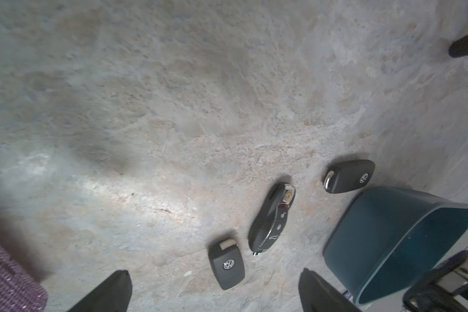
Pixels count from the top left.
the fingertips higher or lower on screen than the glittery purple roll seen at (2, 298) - higher
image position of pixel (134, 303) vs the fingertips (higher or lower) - lower
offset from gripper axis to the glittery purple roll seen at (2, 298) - 121 mm to the left, 18 mm down
